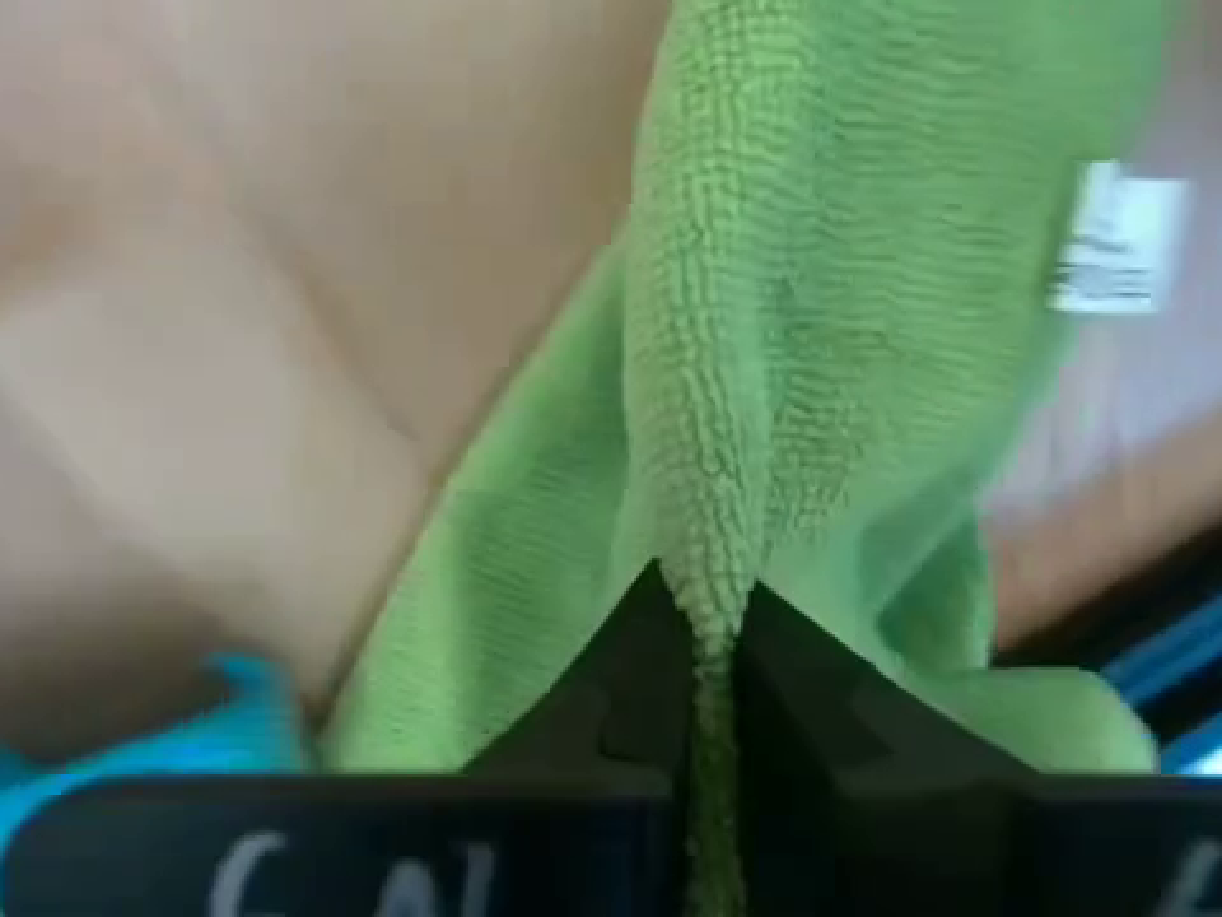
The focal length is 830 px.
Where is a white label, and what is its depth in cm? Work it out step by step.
Location: (1116, 245)
Opposite edges: (1103, 315), (1139, 177)
Span in the image = sqrt((1139 - 1103)**2 + (315 - 177)**2) = 143 px
Actual span ~ 2.9 cm
Distance from the camera = focal length * actual span / span in the image = 830 * 2.9 / 143 = 16.8 cm
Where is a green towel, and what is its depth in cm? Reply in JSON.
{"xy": [711, 548], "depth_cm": 9.6}
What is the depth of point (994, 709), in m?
0.175
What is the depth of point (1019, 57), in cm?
13.3
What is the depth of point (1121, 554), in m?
0.220
